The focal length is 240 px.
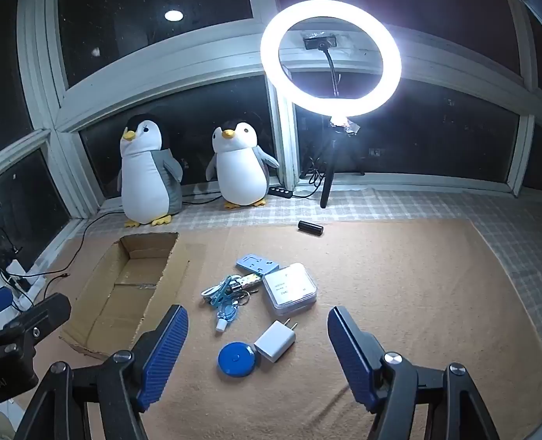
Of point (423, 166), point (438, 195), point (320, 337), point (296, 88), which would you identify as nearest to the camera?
point (320, 337)

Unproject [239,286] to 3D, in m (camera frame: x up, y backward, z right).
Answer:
(-0.104, -0.368, -0.049)

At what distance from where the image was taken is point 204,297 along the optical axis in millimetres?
370

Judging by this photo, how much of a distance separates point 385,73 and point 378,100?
0.06 metres

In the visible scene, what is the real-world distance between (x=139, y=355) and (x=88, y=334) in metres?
0.40

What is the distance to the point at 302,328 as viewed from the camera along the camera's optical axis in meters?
0.32

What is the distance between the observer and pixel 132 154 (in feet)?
1.73

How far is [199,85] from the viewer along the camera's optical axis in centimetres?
53.1

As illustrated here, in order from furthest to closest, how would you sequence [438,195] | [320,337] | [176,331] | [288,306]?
1. [438,195]
2. [288,306]
3. [320,337]
4. [176,331]

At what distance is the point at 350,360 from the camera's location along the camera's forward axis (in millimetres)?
81

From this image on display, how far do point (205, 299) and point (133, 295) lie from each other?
154mm

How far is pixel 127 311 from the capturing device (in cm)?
35.3

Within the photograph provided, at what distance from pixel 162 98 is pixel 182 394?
67.8cm

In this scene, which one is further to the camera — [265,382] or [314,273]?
[314,273]

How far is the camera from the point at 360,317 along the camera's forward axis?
319 mm

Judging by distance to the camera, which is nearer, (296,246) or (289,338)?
(289,338)

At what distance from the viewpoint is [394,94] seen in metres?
0.52

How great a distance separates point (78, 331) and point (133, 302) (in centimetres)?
12.6

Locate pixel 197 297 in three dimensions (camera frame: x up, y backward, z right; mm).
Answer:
(-131, -381, -126)

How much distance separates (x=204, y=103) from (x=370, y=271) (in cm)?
56.0

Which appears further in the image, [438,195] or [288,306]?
[438,195]

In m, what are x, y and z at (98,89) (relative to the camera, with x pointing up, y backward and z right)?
(0.386, -0.471, -0.468)

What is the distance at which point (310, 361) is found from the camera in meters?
0.27
